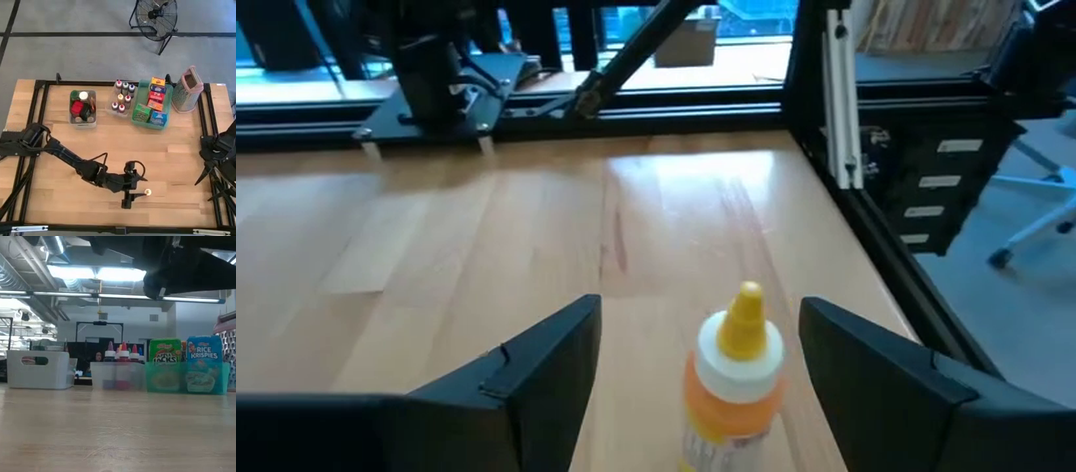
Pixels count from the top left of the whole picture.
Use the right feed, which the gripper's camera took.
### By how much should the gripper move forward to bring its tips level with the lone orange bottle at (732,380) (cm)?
0.9 centimeters

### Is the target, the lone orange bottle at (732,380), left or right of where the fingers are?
right

